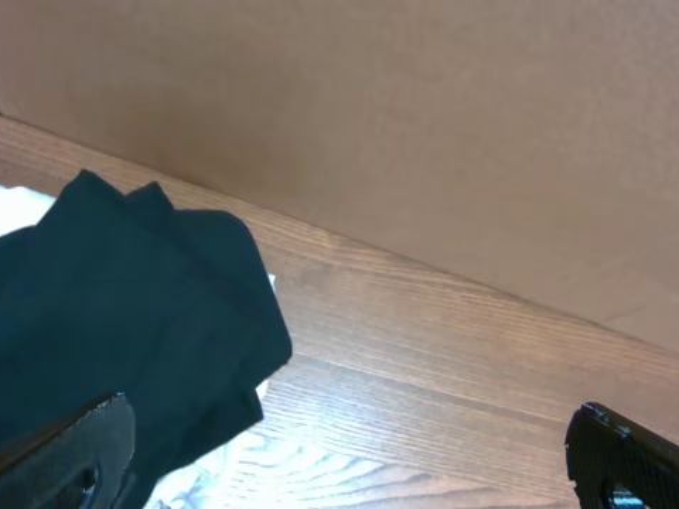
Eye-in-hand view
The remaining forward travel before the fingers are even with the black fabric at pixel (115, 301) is 17.0 cm.
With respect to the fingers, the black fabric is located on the left.
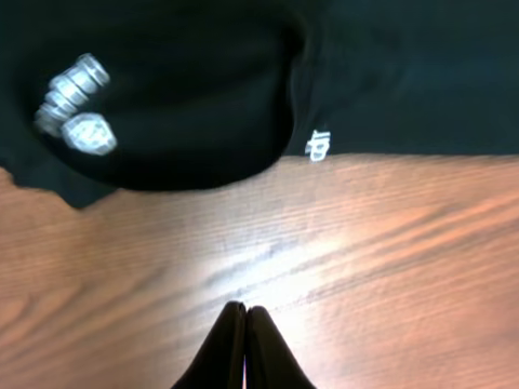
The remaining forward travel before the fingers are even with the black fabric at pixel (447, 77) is 11.4 cm.
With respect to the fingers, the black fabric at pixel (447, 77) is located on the right.
